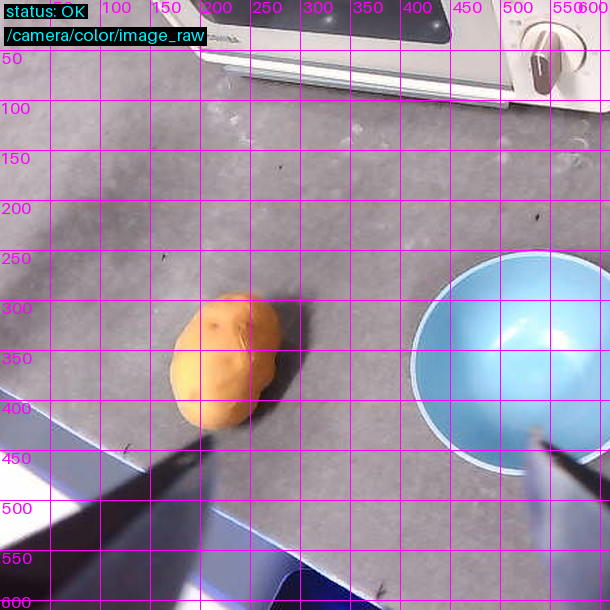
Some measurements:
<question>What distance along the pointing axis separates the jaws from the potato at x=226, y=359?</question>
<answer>24.2cm</answer>
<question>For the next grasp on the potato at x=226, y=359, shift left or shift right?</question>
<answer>left</answer>
